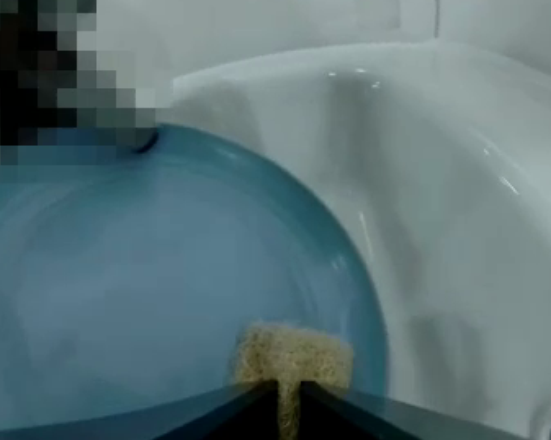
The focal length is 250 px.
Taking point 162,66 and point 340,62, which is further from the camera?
point 162,66

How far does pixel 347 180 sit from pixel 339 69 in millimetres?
94

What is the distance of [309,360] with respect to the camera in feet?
0.356

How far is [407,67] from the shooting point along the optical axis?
0.170m

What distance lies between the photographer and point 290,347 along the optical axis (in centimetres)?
11.3

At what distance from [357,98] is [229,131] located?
0.368 ft

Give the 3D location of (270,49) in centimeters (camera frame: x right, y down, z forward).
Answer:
(-0.8, -22.7, 30.6)

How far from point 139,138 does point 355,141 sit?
162 mm

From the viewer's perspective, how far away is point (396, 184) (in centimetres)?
15.0

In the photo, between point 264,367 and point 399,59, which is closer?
point 264,367

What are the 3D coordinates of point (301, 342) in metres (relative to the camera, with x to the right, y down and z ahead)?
(0.013, 0.062, 0.114)

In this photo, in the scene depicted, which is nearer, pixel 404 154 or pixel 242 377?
pixel 242 377

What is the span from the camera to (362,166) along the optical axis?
0.200 meters

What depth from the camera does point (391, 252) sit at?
149mm

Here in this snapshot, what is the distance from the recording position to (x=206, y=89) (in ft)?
0.728

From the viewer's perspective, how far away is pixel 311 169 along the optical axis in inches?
8.71

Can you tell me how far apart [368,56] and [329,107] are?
0.238ft

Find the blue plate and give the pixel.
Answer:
(125, 287)
